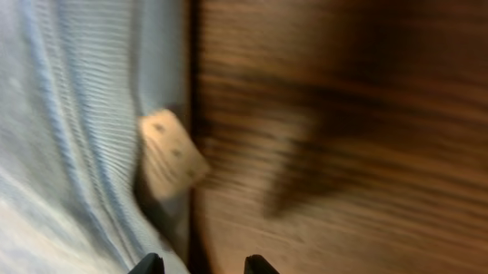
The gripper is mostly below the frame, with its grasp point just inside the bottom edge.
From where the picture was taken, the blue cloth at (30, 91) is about 10.4 cm away.
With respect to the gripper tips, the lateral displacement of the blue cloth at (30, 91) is 6.1 cm to the left.
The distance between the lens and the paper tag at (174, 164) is 10.1 cm.
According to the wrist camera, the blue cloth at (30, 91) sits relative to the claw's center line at 5.1 cm up.
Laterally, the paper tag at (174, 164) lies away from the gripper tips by 1.0 cm to the left.
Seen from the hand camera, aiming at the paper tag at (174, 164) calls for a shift up.
